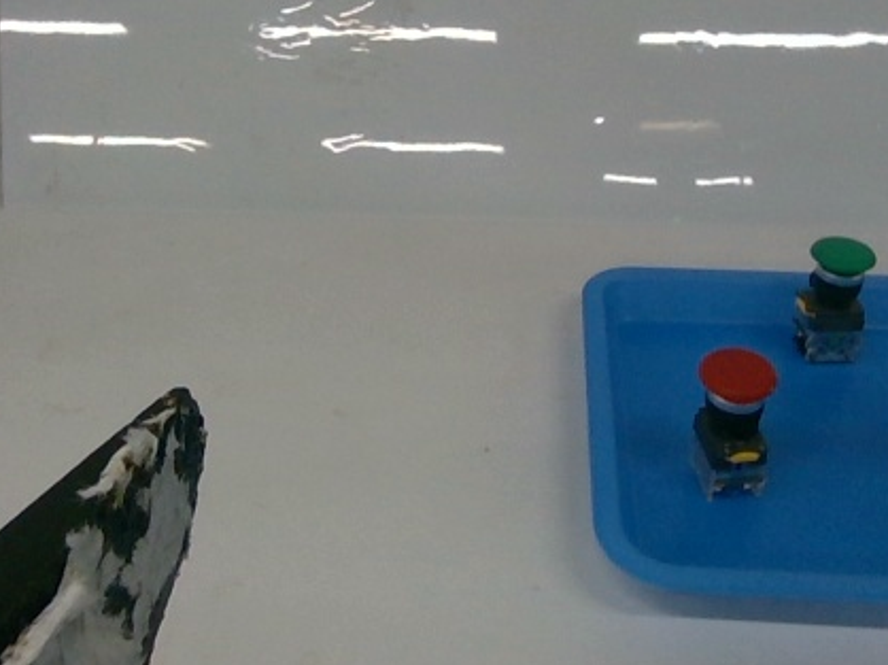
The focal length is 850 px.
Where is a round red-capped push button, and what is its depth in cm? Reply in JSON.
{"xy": [736, 372], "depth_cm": 42.8}
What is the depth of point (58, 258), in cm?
68.6
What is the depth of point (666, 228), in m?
0.72
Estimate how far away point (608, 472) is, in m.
0.43
